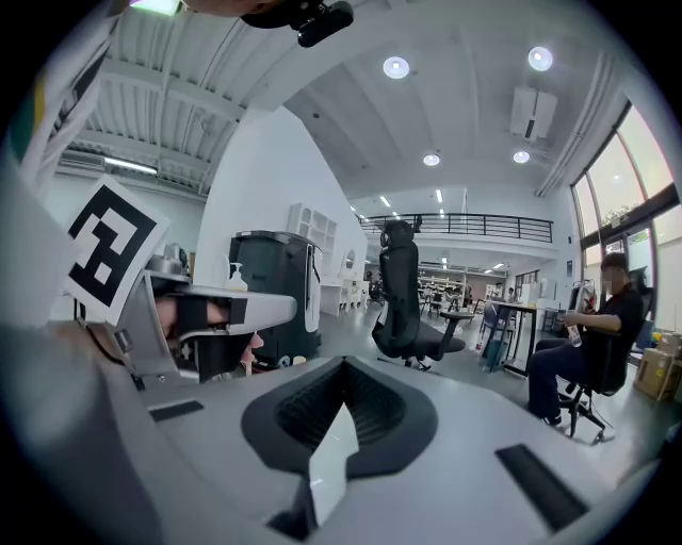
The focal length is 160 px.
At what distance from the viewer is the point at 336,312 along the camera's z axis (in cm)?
312.0

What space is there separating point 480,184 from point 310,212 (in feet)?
18.182

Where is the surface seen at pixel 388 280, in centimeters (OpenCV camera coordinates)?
(31.1, 3.0, 108.1)

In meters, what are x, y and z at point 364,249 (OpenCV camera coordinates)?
(0.653, -0.796, 4.743)

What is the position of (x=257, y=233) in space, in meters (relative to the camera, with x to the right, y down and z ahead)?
(-0.581, -0.289, 0.996)

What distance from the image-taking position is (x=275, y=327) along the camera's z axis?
103.4cm

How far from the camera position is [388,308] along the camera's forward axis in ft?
3.302

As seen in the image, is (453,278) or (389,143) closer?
(389,143)

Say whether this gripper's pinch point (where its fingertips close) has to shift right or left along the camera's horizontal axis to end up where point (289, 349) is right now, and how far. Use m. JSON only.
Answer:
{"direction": "left", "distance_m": 0.408}

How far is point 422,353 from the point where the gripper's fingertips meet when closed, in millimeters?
960

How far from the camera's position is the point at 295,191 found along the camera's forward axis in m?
2.451

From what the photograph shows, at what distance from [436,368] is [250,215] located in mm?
2837

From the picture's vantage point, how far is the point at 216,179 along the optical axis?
3.188 feet

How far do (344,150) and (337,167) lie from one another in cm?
98.3

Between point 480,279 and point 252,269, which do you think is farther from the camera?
point 480,279

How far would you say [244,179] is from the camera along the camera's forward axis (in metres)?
1.130

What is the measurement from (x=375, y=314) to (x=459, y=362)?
7.633ft

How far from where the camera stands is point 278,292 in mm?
1060

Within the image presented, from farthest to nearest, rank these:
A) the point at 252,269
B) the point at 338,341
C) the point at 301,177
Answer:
1. the point at 301,177
2. the point at 338,341
3. the point at 252,269

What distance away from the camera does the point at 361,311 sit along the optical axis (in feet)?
12.830

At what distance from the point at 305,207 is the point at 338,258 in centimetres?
141.7

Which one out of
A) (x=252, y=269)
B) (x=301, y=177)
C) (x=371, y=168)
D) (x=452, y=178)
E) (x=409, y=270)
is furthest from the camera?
(x=371, y=168)

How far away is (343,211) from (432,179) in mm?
3782

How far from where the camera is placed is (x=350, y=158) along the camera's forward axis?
5361 mm

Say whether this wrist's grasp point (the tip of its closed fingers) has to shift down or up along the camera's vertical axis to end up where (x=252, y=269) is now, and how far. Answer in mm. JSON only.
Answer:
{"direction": "up", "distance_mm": 99}

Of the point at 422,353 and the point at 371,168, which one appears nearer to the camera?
the point at 422,353

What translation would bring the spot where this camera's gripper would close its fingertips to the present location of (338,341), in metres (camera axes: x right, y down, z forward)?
(-0.051, 0.733, 1.756)
